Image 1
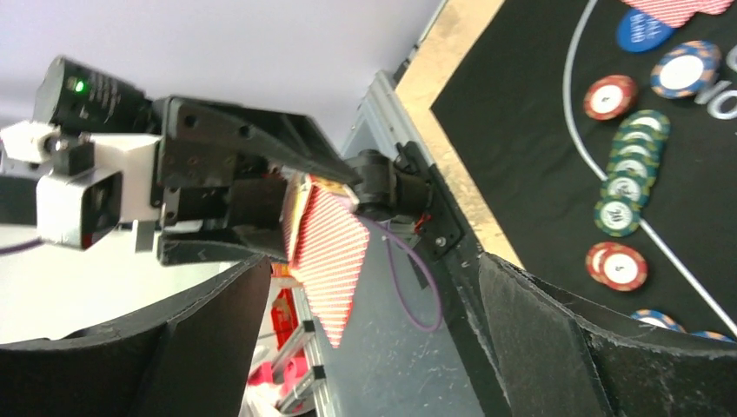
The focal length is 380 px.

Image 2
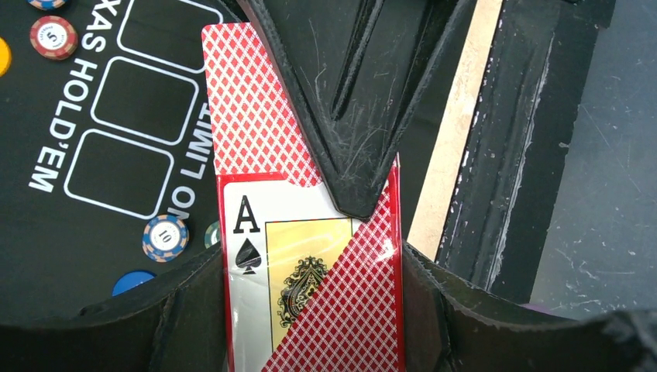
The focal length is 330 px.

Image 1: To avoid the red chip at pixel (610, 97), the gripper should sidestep left.
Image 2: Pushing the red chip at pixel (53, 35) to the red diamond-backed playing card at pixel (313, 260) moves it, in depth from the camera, closer
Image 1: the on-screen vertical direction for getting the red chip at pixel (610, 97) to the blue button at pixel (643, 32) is up
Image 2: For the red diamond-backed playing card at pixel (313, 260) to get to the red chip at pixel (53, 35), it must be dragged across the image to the left.
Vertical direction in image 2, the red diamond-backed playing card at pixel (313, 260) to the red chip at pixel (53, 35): up.
